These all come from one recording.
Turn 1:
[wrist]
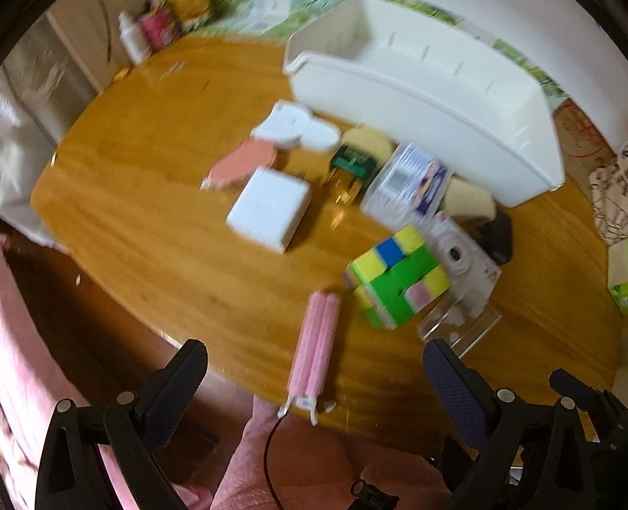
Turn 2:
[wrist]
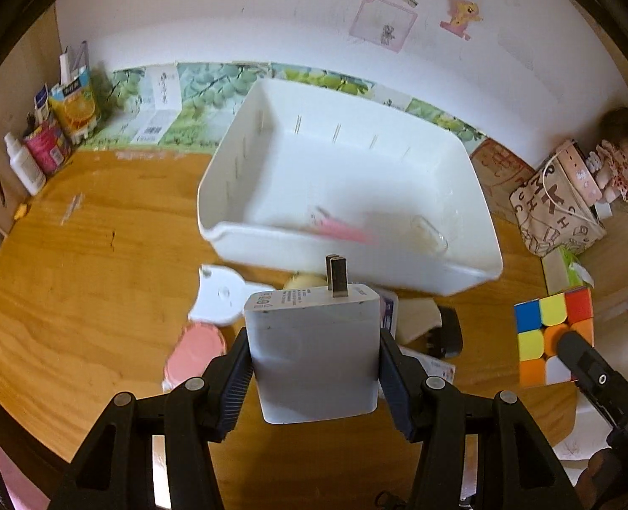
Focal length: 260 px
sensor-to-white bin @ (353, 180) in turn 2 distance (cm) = 35
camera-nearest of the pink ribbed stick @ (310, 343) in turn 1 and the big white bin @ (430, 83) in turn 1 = pink ribbed stick
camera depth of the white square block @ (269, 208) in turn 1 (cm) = 21
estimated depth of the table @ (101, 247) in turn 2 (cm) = 23
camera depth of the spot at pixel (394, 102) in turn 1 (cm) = 20
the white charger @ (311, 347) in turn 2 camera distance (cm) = 9
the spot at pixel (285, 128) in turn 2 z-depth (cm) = 36
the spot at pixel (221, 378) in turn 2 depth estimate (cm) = 8
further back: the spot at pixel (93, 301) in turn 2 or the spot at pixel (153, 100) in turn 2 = spot at pixel (153, 100) in turn 2
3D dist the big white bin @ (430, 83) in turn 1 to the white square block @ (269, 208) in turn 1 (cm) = 32
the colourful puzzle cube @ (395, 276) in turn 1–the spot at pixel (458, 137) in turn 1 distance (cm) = 15
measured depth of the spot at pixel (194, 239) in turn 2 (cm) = 26
